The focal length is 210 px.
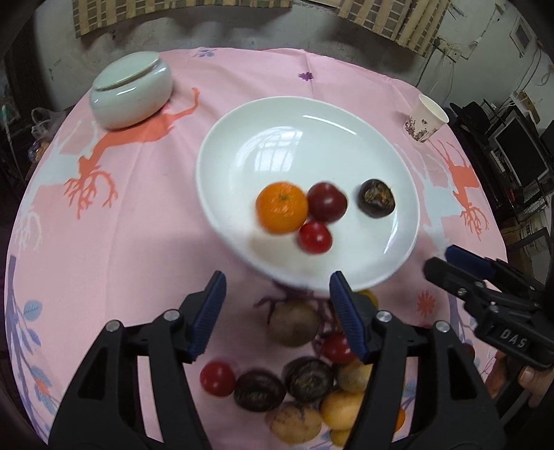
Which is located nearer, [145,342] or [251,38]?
[145,342]

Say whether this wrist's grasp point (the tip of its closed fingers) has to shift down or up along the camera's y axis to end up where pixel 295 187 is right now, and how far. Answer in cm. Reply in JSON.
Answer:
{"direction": "up", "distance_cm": 6.3}

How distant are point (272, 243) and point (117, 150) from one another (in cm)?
23.8

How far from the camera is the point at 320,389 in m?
0.13

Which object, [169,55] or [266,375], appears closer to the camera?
[266,375]

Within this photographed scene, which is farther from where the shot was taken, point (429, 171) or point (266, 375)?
point (429, 171)

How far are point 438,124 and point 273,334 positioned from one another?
397 mm

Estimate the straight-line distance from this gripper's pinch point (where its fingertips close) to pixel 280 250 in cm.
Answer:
6.2

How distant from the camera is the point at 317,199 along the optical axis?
0.615 feet

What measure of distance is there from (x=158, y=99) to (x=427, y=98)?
45.8cm

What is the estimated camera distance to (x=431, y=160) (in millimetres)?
310

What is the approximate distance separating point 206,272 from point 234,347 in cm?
7.0

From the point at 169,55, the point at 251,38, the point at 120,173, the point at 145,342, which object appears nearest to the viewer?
the point at 145,342

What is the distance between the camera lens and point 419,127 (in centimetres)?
29.4

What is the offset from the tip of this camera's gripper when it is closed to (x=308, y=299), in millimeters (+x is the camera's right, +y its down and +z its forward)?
(28, 35, 47)

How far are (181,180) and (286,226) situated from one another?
123mm

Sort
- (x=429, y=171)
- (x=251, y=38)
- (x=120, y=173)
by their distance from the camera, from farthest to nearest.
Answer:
(x=251, y=38) > (x=429, y=171) > (x=120, y=173)

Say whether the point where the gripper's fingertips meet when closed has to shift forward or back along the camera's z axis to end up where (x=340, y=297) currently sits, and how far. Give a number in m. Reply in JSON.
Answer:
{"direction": "back", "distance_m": 0.032}

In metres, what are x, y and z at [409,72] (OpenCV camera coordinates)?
(0.691, -0.771, 0.741)

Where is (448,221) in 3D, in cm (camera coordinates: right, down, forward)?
(27.2, 0.1, 25.7)

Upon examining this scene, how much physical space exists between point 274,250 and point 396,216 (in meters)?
0.15

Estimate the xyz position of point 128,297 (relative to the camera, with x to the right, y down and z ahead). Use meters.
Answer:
(-0.135, 0.070, 0.150)

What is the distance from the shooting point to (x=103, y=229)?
16.8 centimetres

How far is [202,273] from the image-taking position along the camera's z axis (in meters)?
0.18

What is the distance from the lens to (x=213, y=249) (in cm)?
18.8

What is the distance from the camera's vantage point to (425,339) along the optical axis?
0.06 m

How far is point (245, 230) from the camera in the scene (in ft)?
0.63
